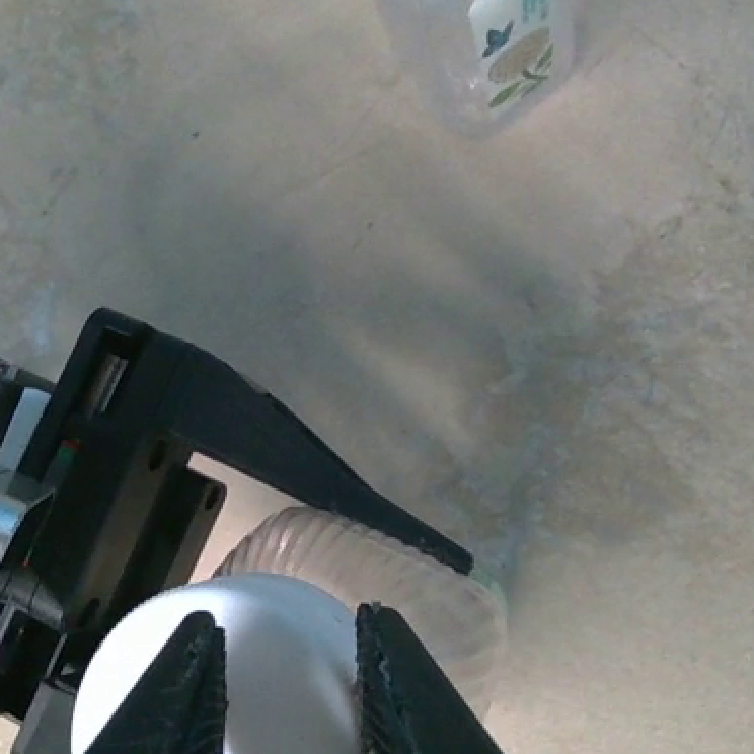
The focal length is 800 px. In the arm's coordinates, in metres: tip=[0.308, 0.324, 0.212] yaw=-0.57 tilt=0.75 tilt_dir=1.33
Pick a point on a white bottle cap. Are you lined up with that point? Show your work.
White bottle cap: at (266, 682)
Spot straight below the gripper: (297, 651)
Offset right in the picture ≈ -0.004 m
Offset up in the picture ≈ -0.004 m
Picture right, in the arm's axes = (cos(yaw), sin(yaw)) = (cos(-0.57), sin(-0.57)) = (0.842, -0.540)
Picture up, in the arm's axes = (-sin(yaw), cos(yaw)) = (0.540, 0.842)
Move = offset right × picture right + offset up × picture up = -0.004 × (0.842, -0.540) + (-0.004) × (0.540, 0.842) = (-0.006, -0.001) m
Goal = tip + move = (0.308, 0.324) + (-0.006, -0.001) = (0.302, 0.323) m
Distance to move = √((-0.006)² + (-0.001)²) = 0.006 m
Lined up (within 0.02 m)? 0.006 < 0.02, so yes
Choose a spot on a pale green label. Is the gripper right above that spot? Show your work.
Pale green label: at (493, 3)
Spot straight below the gripper: (297, 651)
Offset right in the picture ≈ 0.028 m
Offset up in the picture ≈ 0.176 m
Picture right, in the arm's axes = (cos(yaw), sin(yaw)) = (cos(-0.57), sin(-0.57)) = (0.842, -0.540)
Picture up, in the arm's axes = (-sin(yaw), cos(yaw)) = (0.540, 0.842)
Move = offset right × picture right + offset up × picture up = 0.028 × (0.842, -0.540) + 0.176 × (0.540, 0.842) = (0.119, 0.133) m
Goal = tip + move = (0.308, 0.324) + (0.119, 0.133) = (0.427, 0.457) m
Distance to move = √(0.119² + 0.133²) = 0.178 m
Lined up (within 0.02 m)? 0.178 ≥ 0.02, so no
